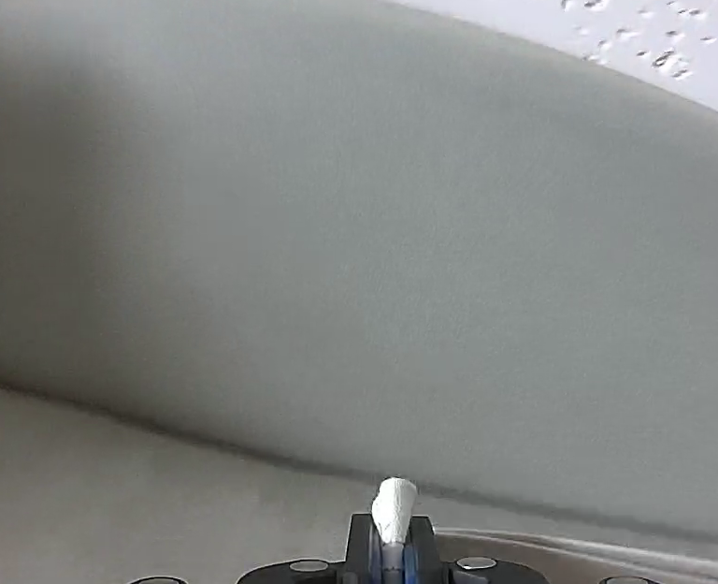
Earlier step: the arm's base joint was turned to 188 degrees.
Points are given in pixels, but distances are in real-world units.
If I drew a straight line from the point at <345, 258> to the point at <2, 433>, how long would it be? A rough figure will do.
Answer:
About 23 centimetres
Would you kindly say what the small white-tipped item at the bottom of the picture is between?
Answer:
The black jaws
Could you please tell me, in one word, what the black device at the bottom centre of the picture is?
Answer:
Gripper
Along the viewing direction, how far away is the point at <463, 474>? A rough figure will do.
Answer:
About 40 centimetres
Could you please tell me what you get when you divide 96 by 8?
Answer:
Dividing 96 by 8 gives 12.
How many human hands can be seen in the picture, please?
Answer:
None at all
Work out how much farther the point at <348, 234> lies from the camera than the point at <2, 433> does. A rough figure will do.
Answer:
About 8 centimetres
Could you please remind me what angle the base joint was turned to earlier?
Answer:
188 degrees
